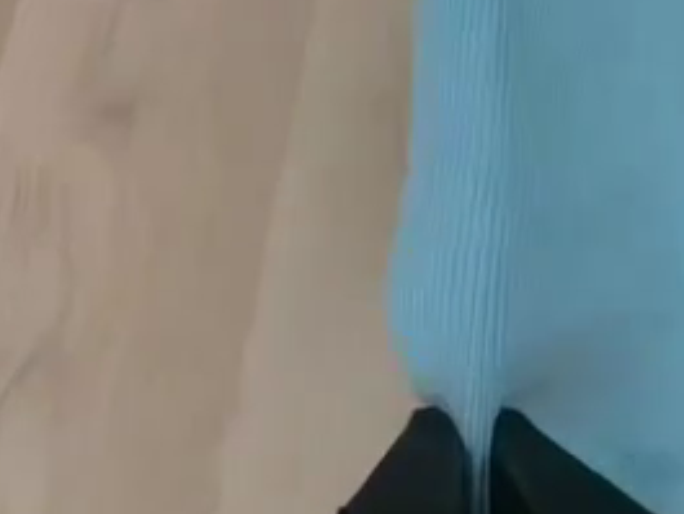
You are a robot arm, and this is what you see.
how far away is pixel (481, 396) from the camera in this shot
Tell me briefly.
In this image, the depth of pixel (481, 396) is roughly 10.5 centimeters.

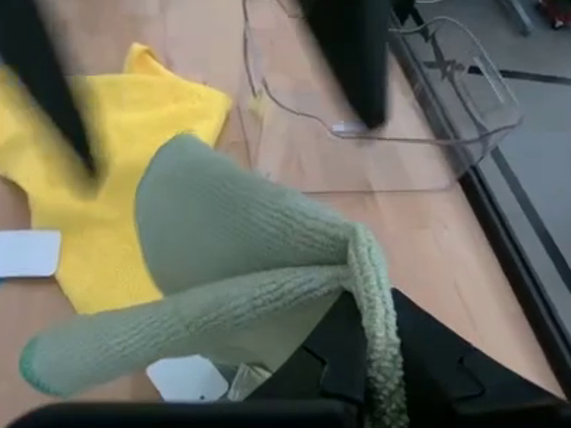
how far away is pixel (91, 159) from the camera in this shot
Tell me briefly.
In this image, the depth of pixel (91, 159) is roughly 10.5 centimeters.

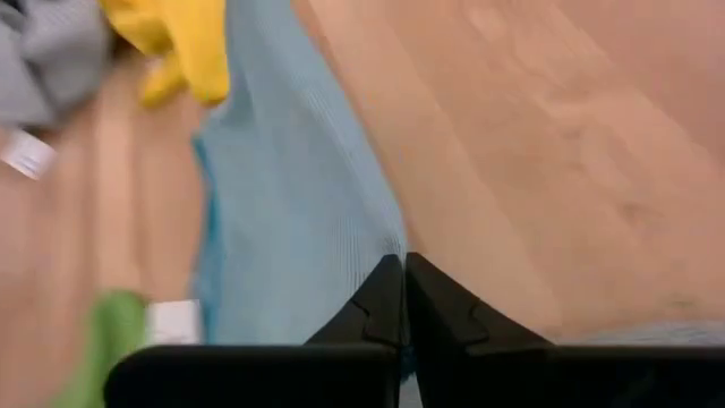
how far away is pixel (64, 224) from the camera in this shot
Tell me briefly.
In this image, the depth of pixel (64, 224) is roughly 31.3 centimeters.

